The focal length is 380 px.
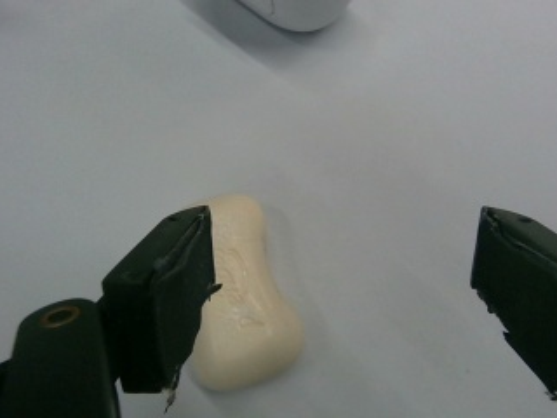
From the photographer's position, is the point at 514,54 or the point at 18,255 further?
the point at 514,54

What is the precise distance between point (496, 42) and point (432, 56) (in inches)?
2.33

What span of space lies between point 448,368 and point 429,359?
0.010 meters

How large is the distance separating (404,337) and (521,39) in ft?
0.852

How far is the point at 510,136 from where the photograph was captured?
247 millimetres

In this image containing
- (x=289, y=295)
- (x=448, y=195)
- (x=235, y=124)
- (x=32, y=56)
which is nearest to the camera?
(x=289, y=295)

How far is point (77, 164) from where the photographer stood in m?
0.241

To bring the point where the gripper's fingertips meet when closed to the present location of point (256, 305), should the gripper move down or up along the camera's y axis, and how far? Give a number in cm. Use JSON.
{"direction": "down", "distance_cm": 3.6}

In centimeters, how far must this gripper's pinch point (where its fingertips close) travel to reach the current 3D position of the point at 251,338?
7.7

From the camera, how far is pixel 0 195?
0.762ft

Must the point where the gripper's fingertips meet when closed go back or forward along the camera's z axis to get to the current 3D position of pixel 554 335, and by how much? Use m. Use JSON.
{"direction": "back", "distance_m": 0.045}

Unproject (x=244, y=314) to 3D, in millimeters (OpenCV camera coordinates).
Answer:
(-14, 46, 167)

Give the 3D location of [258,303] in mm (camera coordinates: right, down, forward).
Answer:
(-8, 42, 170)

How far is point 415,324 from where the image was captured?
0.643 feet

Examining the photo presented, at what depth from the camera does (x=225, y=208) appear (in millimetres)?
193

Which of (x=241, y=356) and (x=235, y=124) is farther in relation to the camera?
(x=235, y=124)

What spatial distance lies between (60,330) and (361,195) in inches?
7.38

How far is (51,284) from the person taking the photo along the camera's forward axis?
0.686ft

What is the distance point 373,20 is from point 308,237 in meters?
0.193

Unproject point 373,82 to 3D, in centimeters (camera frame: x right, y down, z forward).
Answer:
(6.9, -9.1, 26.8)

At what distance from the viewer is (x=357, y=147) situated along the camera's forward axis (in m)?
0.244

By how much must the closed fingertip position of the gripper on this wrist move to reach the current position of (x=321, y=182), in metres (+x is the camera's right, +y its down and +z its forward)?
(0.008, -0.023, 0.122)

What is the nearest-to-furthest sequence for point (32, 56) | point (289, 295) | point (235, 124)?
point (289, 295) → point (235, 124) → point (32, 56)

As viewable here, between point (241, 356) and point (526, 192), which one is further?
point (526, 192)

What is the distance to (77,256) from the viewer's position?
216 mm

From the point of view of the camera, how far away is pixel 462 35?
289mm

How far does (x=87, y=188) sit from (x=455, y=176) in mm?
226
